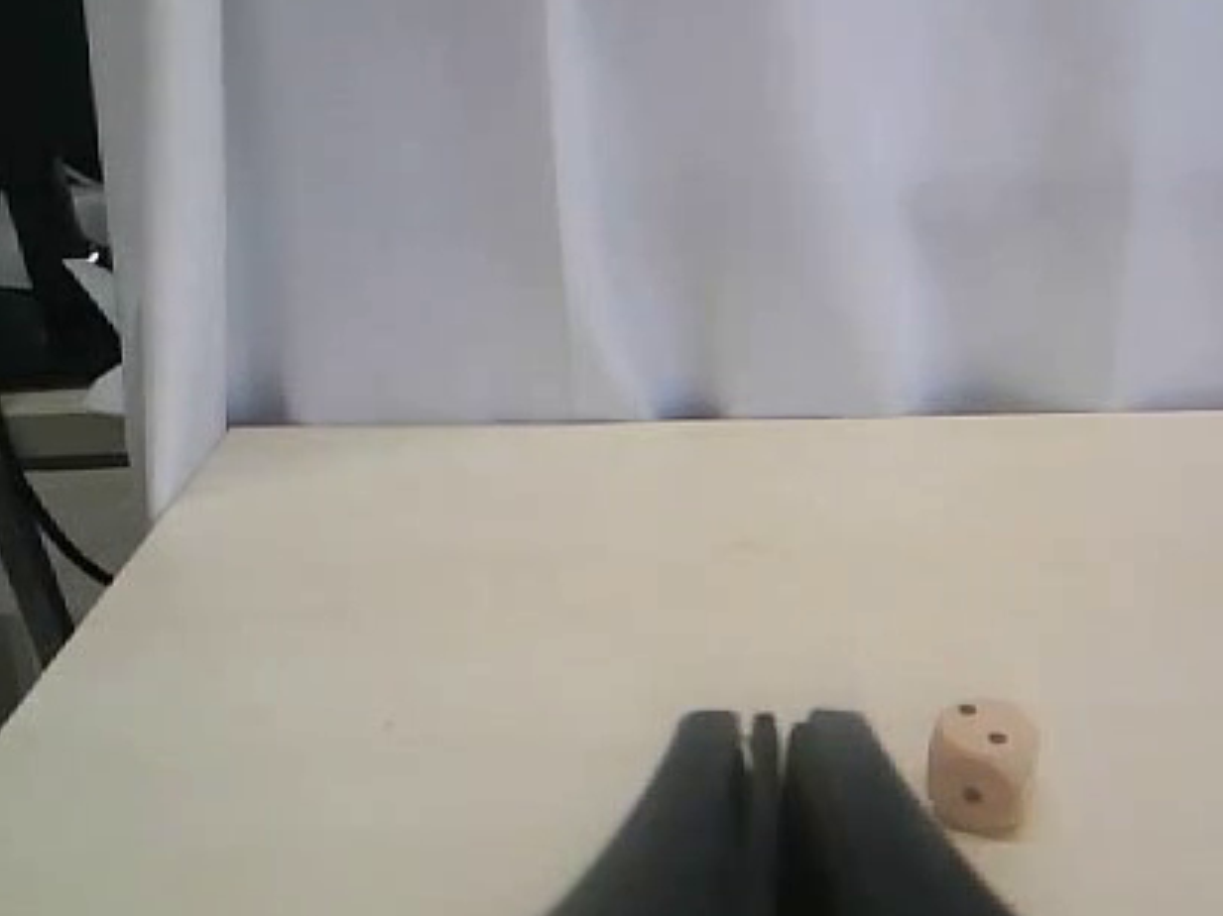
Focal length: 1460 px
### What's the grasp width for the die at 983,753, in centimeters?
Best guess: 2.9 cm.

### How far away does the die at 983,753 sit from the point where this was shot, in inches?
Roughly 16.6 in from the viewpoint.

